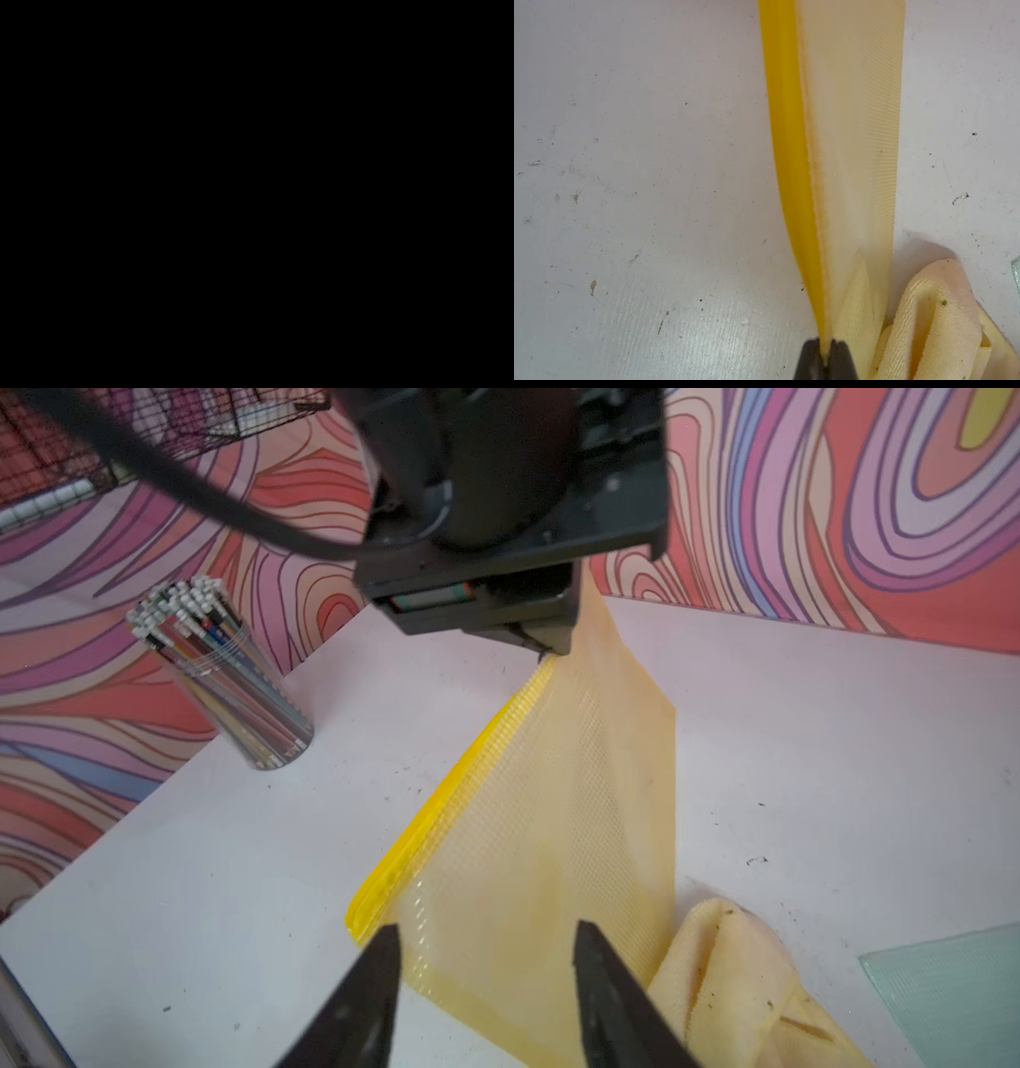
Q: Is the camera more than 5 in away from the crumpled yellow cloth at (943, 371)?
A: Yes.
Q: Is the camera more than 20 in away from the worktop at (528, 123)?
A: No.
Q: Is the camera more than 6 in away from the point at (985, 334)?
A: Yes.
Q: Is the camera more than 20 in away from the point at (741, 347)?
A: No.
